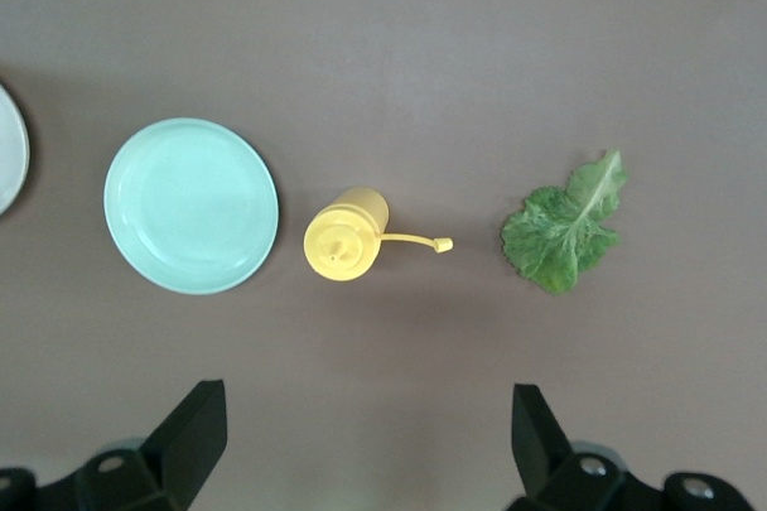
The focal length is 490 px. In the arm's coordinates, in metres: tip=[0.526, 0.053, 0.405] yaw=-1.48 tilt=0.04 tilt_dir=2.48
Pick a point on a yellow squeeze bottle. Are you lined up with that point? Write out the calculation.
Yellow squeeze bottle: at (343, 240)
Going straight down, the gripper lands at: (404, 217)
Error right in the picture ≈ -0.044 m
Error up in the picture ≈ 0.008 m, ignoring height (the point only appears below the landing spot because of the viewpoint)
Picture right, in the arm's axes = (cos(yaw), sin(yaw)) = (cos(-1.48), sin(-1.48)) = (0.091, -0.996)
Picture up, in the arm's axes = (-sin(yaw), cos(yaw)) = (0.996, 0.091)
Move = error right × picture right + error up × picture up = -0.044 × (0.091, -0.996) + 0.008 × (0.996, 0.091) = (0.004, 0.045) m
Target = tip + move = (0.526, 0.053) + (0.004, 0.045) = (0.530, 0.098) m
Distance to move = √(0.004² + 0.045²) = 0.045 m
Lined up (within 0.02 m)? 0.045 ≥ 0.02, so no
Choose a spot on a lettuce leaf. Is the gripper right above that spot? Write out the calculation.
Lettuce leaf: at (556, 240)
Going straight down, the gripper lands at: (404, 217)
Error right in the picture ≈ 0.172 m
Error up in the picture ≈ -0.025 m
Picture right, in the arm's axes = (cos(yaw), sin(yaw)) = (cos(-1.48), sin(-1.48)) = (0.091, -0.996)
Picture up, in the arm's axes = (-sin(yaw), cos(yaw)) = (0.996, 0.091)
Move = error right × picture right + error up × picture up = 0.172 × (0.091, -0.996) + (-0.025) × (0.996, 0.091) = (-0.009, -0.174) m
Target = tip + move = (0.526, 0.053) + (-0.009, -0.174) = (0.517, -0.121) m
Distance to move = √((-0.009)² + (-0.174)²) = 0.174 m
Lined up (within 0.02 m)? 0.174 ≥ 0.02, so no
